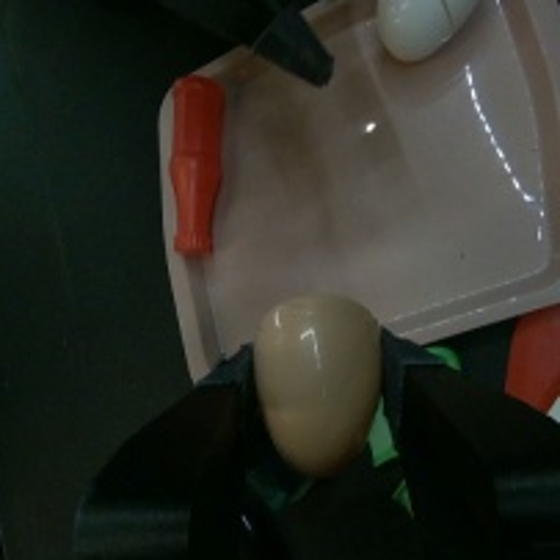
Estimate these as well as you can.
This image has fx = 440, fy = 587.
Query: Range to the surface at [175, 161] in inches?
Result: 9.6 inches
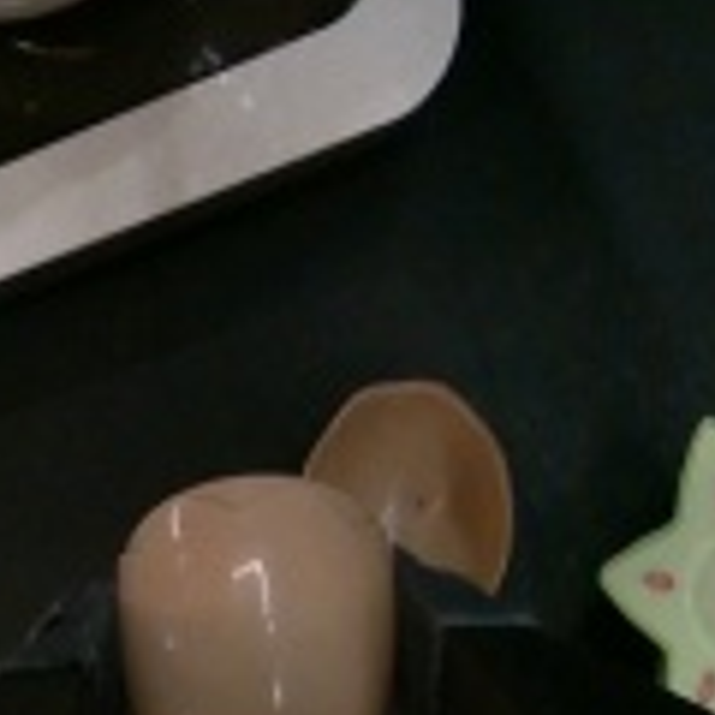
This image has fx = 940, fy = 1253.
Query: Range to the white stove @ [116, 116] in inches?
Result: 8.8 inches
